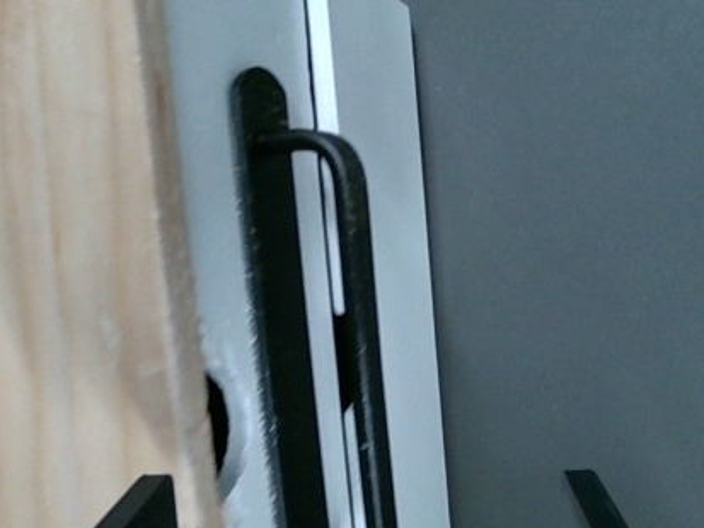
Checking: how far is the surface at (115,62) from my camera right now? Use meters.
It's roughly 0.171 m from the lens.
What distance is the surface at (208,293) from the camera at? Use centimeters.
I'd say 19.1 cm.
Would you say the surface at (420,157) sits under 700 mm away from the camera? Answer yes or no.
Yes.
